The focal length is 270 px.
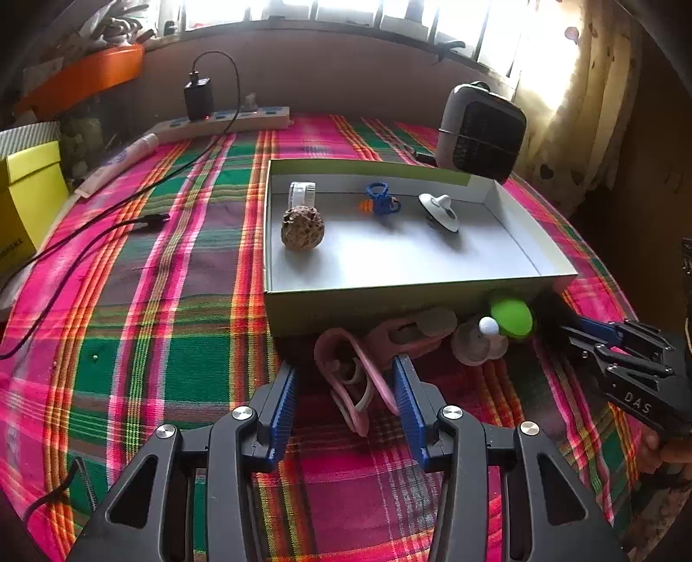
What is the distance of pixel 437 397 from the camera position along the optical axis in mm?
85

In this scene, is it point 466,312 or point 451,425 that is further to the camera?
point 466,312

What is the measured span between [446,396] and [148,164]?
1.368 feet

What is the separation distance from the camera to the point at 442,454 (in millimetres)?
62

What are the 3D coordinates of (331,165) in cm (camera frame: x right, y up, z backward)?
(-1.2, 11.1, -21.1)

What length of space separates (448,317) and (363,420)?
6.9 cm

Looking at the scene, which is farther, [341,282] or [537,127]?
[537,127]

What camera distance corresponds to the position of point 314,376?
0.127 metres

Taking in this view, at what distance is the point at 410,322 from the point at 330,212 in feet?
0.400

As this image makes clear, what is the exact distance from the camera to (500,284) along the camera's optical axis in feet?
0.459

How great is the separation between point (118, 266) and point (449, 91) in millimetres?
721

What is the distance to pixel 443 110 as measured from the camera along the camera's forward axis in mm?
517

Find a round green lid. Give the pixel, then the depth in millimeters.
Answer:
[513, 318], 130 millimeters

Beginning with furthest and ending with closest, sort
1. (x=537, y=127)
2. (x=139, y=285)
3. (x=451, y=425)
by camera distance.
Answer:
(x=537, y=127)
(x=139, y=285)
(x=451, y=425)

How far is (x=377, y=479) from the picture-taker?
0.098 m

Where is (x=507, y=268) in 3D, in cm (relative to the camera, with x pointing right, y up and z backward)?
(14.3, 2.3, -20.5)

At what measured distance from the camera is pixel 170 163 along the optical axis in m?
0.260

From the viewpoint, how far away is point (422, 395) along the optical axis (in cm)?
8.6
